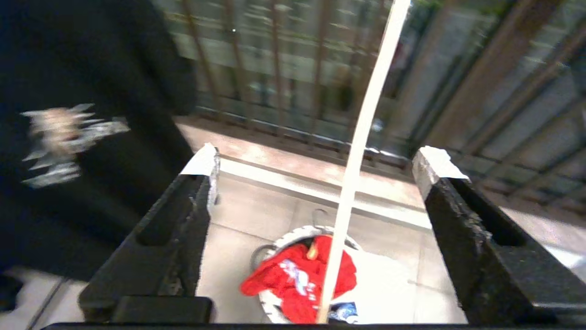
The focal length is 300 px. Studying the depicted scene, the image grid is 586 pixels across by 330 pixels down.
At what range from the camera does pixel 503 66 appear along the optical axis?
0.682m

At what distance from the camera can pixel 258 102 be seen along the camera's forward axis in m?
1.085

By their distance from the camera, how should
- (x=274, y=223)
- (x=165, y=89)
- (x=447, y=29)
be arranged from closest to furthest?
(x=165, y=89) → (x=447, y=29) → (x=274, y=223)

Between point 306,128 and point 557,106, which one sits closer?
point 557,106

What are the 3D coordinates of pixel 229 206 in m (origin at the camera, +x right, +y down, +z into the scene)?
(-0.304, 0.197, 1.406)

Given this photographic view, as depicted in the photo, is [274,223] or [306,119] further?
[274,223]

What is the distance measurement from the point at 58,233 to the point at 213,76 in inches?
27.32

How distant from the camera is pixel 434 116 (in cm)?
90.2

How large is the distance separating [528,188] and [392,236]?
0.530 meters

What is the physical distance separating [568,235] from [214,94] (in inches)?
53.86

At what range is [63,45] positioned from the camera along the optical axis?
37.7 cm

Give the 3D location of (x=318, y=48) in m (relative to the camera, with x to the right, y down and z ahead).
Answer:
(0.065, -0.305, 0.797)

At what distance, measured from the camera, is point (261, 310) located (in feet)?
3.949

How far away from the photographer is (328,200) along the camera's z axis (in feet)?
4.420

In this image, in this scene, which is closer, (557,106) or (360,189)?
(557,106)

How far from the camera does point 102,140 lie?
1.562ft

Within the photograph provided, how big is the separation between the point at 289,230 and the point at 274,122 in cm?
48.8

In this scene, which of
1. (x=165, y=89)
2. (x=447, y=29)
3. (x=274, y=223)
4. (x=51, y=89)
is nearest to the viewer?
(x=51, y=89)

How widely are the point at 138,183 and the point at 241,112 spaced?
64.1cm

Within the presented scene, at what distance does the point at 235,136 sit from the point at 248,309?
71.1 centimetres

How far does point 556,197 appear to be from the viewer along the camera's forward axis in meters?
1.033

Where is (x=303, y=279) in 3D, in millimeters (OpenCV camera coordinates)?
(26, 346, 896)

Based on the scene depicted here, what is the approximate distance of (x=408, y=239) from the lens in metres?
1.310
